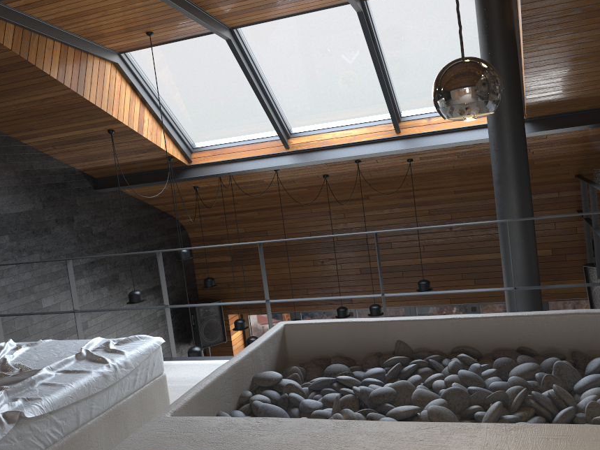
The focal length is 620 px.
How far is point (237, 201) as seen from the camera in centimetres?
909

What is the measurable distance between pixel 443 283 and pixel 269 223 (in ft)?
9.12

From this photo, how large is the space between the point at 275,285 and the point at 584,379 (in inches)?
295

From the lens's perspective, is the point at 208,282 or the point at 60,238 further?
the point at 208,282

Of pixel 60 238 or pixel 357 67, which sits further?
pixel 60 238

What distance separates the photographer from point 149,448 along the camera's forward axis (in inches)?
80.5

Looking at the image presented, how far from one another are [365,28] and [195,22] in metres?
1.58

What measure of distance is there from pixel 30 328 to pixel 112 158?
2154 millimetres

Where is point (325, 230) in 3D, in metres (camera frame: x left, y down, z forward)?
(-0.40, 0.08, 9.48)

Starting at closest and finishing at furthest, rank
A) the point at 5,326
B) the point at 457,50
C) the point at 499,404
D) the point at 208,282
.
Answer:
1. the point at 499,404
2. the point at 457,50
3. the point at 5,326
4. the point at 208,282

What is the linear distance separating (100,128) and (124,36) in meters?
1.08

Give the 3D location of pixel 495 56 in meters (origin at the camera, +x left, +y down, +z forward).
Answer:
(-1.51, -1.30, 4.77)

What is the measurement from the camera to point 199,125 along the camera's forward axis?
24.3ft

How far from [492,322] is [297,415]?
43.3 inches

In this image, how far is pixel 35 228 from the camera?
7.03 m

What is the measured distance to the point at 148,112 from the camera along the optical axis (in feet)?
22.7

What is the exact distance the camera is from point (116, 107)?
638 centimetres

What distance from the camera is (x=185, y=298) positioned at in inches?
392

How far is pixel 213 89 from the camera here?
6866 mm

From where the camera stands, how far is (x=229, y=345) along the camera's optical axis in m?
10.3

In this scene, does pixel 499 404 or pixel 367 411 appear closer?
pixel 499 404

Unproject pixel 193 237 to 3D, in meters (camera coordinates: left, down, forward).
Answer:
(1.77, 0.21, 10.24)

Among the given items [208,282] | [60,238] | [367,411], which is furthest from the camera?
[208,282]
